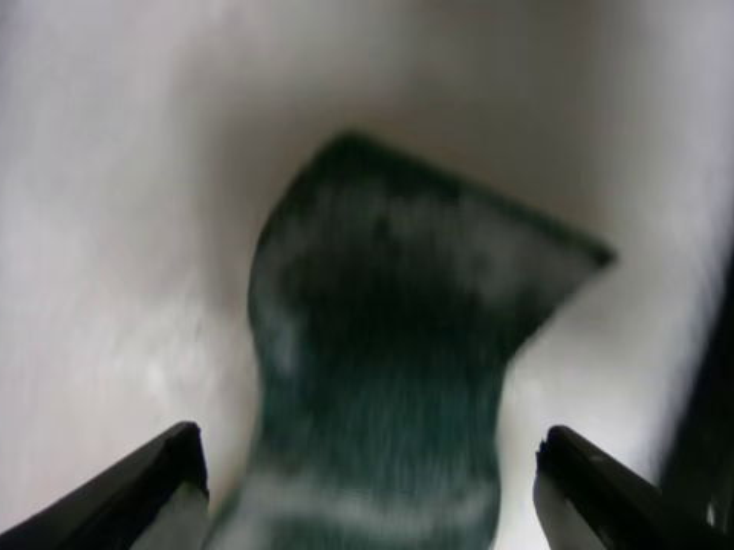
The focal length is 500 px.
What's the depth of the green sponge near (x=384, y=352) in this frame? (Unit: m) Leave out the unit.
0.112
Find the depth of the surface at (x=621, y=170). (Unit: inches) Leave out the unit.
4.6
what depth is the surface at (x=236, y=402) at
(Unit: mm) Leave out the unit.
124
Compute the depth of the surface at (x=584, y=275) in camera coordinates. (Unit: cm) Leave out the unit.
12.0
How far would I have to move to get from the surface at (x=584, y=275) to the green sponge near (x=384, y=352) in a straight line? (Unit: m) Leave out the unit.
0.053
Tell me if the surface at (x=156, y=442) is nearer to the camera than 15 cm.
Yes.
